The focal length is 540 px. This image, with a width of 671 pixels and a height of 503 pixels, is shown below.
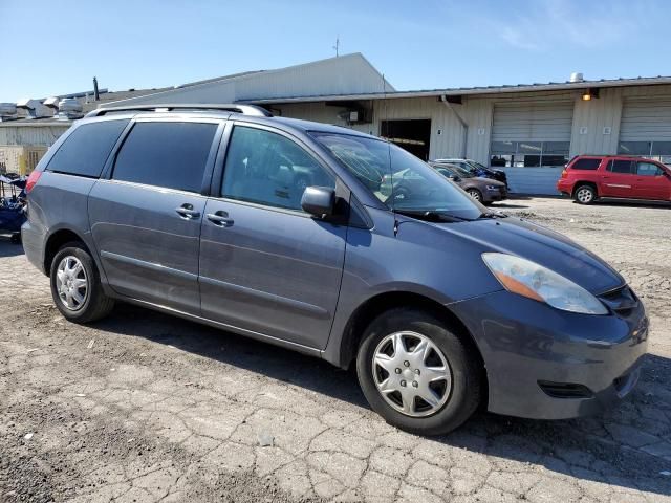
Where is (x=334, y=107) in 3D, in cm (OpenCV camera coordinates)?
(-3, -763, 2838)

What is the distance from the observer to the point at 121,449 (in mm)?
2719

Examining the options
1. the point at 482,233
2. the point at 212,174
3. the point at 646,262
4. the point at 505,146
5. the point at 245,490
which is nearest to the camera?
the point at 245,490

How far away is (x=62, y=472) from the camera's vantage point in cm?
251

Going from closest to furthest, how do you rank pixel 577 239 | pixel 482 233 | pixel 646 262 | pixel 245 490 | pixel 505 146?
pixel 245 490 → pixel 482 233 → pixel 646 262 → pixel 577 239 → pixel 505 146

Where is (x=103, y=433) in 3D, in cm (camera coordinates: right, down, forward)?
(-124, 97, 285)

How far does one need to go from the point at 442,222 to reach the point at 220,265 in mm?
1451

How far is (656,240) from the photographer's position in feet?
33.0

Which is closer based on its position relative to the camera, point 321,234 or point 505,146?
point 321,234

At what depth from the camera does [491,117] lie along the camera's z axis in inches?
950

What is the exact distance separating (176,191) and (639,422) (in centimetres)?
332

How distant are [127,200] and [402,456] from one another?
2.67 meters

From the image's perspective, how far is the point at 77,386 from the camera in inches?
134

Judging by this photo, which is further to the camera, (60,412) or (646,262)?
(646,262)

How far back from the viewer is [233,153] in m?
3.65

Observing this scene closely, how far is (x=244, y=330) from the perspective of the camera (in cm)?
352

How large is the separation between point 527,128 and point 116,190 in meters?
22.4

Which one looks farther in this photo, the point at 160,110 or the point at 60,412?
the point at 160,110

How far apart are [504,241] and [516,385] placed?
79 cm

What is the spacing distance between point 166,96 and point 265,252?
24.8 m

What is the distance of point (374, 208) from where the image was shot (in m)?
3.08

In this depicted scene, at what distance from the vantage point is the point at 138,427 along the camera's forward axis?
293cm

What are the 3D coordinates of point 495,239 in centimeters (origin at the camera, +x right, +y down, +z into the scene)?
(89, -7, 299)
